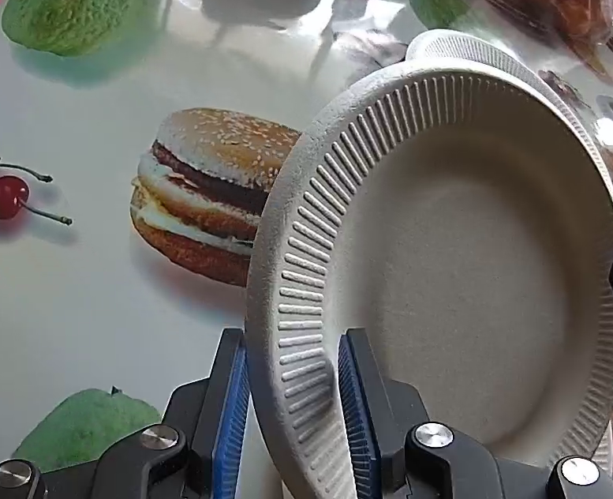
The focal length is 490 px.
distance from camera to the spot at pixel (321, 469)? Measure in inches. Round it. 4 inches
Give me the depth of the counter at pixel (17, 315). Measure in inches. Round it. 6 inches
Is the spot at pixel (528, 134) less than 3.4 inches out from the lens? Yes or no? no
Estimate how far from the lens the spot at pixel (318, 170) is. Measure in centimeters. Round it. 13 centimeters
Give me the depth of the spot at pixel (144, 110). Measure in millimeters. 196 millimeters
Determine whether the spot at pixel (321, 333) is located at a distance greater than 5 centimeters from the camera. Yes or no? yes
